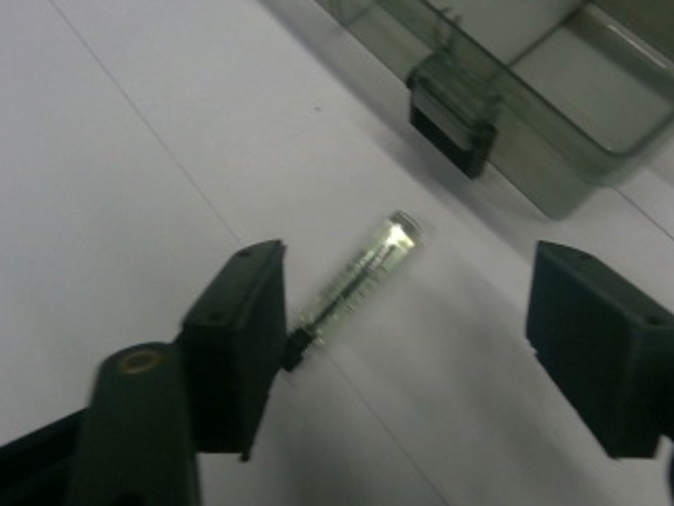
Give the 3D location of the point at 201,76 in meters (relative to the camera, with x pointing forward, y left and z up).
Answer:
(0.158, 0.046, 0.060)

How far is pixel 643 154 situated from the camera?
0.086 metres

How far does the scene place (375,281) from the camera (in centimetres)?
12.8

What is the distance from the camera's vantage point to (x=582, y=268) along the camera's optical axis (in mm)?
77

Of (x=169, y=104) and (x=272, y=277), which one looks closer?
(x=272, y=277)

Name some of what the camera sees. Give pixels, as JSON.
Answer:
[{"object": "small clear tube", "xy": [357, 281]}]

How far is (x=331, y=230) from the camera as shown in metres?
0.135

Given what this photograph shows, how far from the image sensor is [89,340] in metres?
0.137

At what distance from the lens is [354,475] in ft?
0.379

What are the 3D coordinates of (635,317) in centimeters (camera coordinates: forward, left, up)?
(6.3, -4.3, -0.9)

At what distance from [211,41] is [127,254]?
7.9 cm

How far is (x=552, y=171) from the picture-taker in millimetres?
103

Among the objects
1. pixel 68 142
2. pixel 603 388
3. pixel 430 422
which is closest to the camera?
pixel 603 388

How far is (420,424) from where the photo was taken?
0.382ft

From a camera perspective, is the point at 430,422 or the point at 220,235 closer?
the point at 430,422

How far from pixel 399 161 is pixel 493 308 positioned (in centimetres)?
5.2

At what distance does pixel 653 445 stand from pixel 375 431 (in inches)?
2.59

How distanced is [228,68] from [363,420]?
121 millimetres
